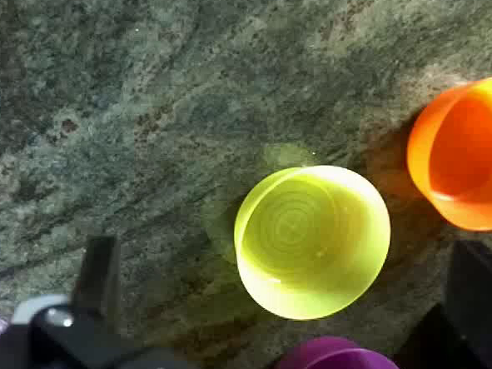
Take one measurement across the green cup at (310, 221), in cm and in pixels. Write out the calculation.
Real size ≈ 11.7 cm
Edge pixels: (307, 167), (318, 318)
Apparent size = √((318 − 307)² + (318 − 167)²) = 151 px
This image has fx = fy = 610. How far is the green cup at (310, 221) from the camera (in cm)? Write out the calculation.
Distance = focal length × real size ÷ apparent size = 610 × 11.7 ÷ 151 = 47.3 cm
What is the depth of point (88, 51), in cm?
42.7
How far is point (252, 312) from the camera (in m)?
0.51
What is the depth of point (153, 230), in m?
0.47
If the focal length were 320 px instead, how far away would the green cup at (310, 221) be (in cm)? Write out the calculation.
Distance = focal length × real size ÷ apparent size = 320 × 11.7 ÷ 151 = 24.8 cm
